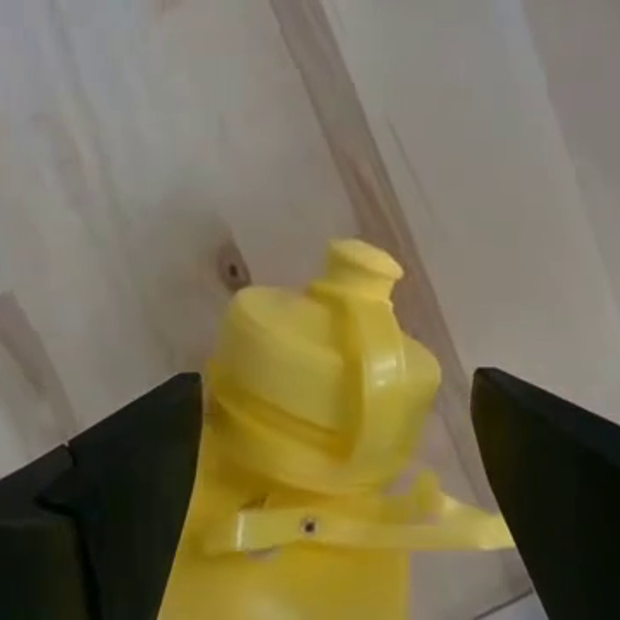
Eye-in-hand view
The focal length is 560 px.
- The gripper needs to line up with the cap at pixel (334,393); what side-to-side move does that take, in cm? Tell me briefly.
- 0.4 cm to the left.
